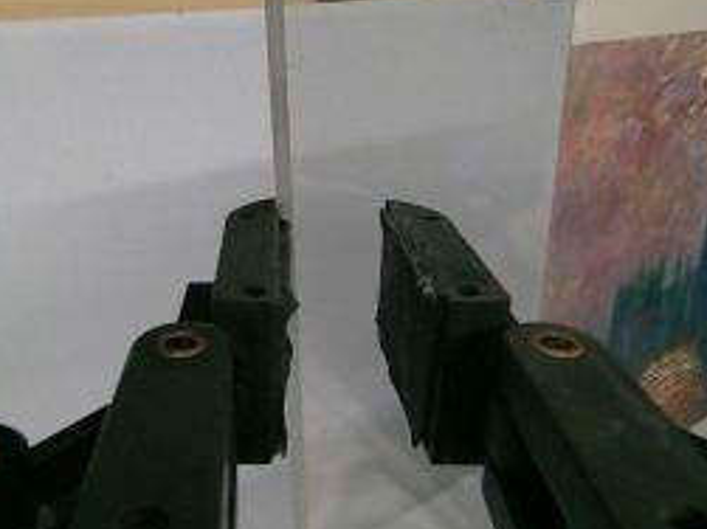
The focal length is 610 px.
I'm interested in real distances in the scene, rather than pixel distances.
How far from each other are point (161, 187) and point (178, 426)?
10.19 inches

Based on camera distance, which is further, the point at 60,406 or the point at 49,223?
the point at 49,223

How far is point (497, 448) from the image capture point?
83 millimetres

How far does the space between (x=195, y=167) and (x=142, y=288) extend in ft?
0.25

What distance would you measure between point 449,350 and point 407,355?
0.48 inches

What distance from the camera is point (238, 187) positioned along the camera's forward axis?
1.042 feet

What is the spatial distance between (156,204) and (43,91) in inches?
3.36

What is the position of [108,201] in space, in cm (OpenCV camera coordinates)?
(-11.8, -3.1, 28.3)

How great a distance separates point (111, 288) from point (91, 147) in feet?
0.26

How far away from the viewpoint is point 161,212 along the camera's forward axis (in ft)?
0.96

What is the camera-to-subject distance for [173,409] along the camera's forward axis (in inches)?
2.43

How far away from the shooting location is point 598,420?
6.4 centimetres

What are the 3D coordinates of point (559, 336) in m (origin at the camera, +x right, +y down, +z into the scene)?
(0.025, 0.009, 0.079)

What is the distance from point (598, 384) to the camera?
2.76 inches

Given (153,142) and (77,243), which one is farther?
(153,142)

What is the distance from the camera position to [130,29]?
34.0 centimetres

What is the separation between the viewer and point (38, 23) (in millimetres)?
315

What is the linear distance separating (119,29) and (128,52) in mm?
18

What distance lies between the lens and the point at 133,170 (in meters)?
0.30

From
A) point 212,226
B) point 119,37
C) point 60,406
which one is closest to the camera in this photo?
point 60,406

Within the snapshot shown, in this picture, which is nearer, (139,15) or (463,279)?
(463,279)

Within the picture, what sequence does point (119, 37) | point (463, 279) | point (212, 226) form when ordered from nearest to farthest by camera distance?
point (463, 279) < point (212, 226) < point (119, 37)

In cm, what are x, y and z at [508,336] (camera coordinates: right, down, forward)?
(1.9, 0.9, 7.9)
